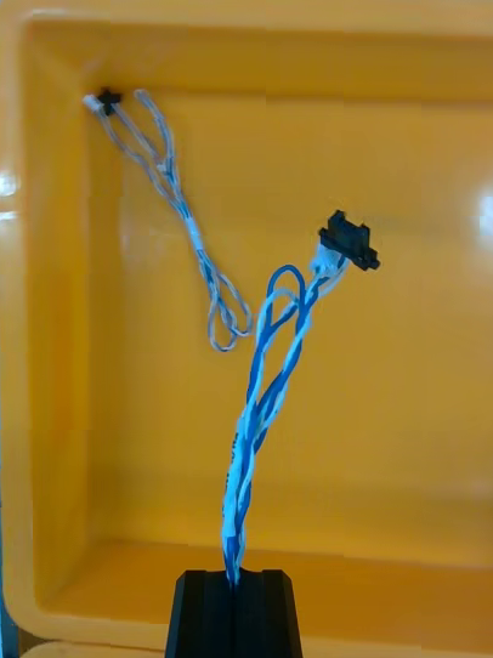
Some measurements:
**Question:** Which has more distance from the camera: the spot at <327, 408> or the spot at <17, 109>? Reply in plain English.
**Answer:** I think the spot at <327, 408>.

**Question:** Depth ordering question: the spot at <28, 397> in front of the spot at <302, 274> relative to the camera?
**Answer:** Yes.

**Question:** What is the distance between the camera and the spot at <73, 460>? Reply in plain English.
**Answer:** The spot at <73, 460> sits about 270 millimeters away.

**Question:** How far does the spot at <327, 408> sit from the spot at <73, 460>? Reply in plain English.
**Answer:** Straight line: 150 millimeters.

**Question:** What's the length of the vector from the spot at <17, 109> to the spot at <28, 397>? Reply in plain English.
**Answer:** ~125 millimeters

**Question:** Range to the spot at <173, 518>? Reply in plain English.
**Answer:** The depth is 294 millimeters.

**Question:** Estimate the distance from the camera to the spot at <395, 47>. Reply in plain English.
**Answer:** Looks like 205 millimeters.

**Question:** Can you measure the spot at <173, 518> to the spot at <302, 274>? Reply in plain English.
**Answer:** It comes to 169 millimeters.

